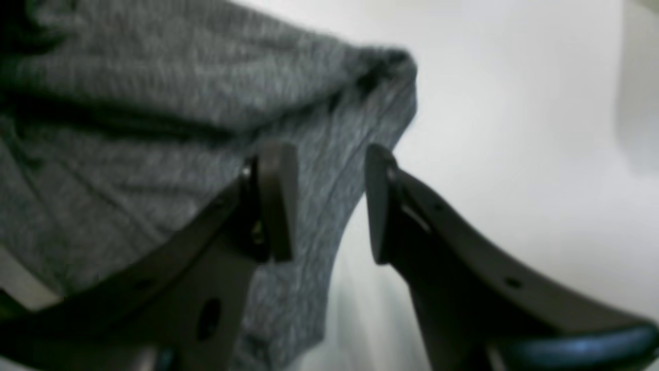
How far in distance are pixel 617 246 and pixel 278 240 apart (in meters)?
0.214

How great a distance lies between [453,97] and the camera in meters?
0.174

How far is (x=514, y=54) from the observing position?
0.181m

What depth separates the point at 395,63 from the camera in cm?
16.5

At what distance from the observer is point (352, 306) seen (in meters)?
0.156

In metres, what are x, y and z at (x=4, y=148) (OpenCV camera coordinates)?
(-0.176, -0.020, 0.148)

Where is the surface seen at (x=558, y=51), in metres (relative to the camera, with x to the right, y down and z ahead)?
(0.150, -0.088, 0.184)

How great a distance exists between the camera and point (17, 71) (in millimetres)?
147

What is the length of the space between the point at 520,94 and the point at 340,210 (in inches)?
5.40

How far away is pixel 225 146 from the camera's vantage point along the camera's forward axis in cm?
16.4

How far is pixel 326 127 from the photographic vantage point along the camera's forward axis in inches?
6.52

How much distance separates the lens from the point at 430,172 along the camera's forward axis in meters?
0.168

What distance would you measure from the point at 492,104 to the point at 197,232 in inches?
7.13

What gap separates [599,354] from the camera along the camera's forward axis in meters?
0.039

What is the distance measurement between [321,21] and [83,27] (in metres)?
0.134

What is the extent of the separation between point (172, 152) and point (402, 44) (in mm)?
153

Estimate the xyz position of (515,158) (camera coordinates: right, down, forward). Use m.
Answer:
(0.113, -0.017, 0.173)

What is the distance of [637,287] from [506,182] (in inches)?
4.21
